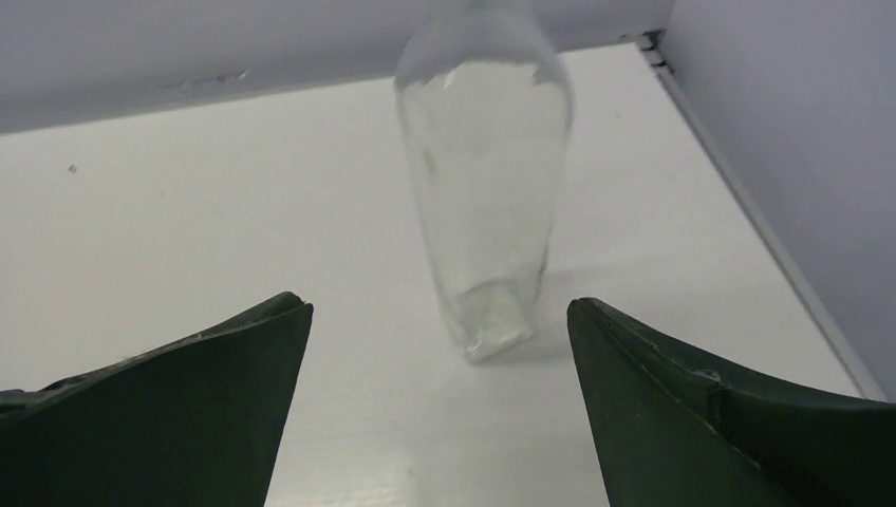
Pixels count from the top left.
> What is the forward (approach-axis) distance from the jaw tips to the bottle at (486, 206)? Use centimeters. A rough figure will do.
6 centimeters.
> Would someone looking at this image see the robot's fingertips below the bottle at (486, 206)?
Yes.
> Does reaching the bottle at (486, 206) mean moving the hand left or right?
Right.
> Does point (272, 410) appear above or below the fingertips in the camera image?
Below.
